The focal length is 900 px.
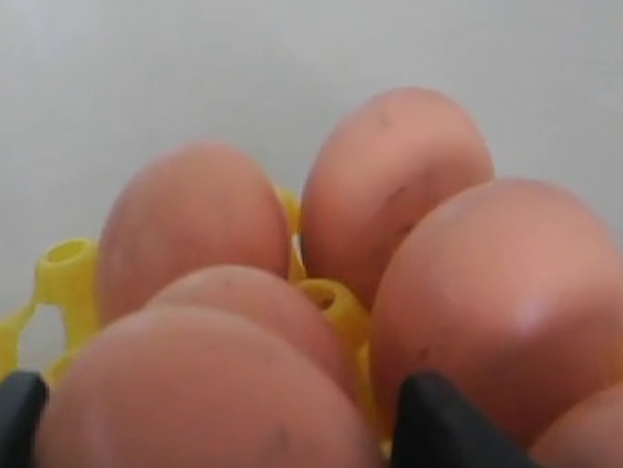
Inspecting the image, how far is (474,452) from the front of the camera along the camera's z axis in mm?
98

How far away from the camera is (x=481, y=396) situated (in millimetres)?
146

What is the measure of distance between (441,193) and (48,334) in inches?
5.48

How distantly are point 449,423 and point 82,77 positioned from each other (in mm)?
357

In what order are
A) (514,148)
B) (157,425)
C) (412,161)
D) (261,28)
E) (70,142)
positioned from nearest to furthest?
(157,425), (412,161), (514,148), (70,142), (261,28)

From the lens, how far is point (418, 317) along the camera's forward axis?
15.1cm

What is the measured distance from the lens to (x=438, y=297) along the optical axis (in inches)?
5.86

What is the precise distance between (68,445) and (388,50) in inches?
12.60

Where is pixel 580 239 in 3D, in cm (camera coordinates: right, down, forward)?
(4.3, 0.1, 15.1)

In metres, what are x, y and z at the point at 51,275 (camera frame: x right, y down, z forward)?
(-0.066, 0.011, 0.224)

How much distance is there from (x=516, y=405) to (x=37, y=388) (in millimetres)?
75

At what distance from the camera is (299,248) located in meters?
0.20

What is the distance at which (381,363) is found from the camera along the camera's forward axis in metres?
0.16

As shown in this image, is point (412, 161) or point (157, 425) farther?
point (412, 161)

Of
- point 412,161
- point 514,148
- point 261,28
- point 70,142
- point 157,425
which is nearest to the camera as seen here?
point 157,425

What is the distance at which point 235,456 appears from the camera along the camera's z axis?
9.3cm

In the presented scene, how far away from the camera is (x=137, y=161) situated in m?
0.35

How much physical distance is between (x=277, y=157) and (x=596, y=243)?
192mm

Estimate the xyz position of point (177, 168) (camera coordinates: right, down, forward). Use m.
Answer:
(-0.029, -0.014, 0.195)

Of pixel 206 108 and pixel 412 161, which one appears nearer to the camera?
pixel 412 161

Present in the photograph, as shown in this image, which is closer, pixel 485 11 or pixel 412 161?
pixel 412 161

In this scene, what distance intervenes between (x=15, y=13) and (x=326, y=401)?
1.543ft

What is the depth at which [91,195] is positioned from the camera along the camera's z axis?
0.33 m
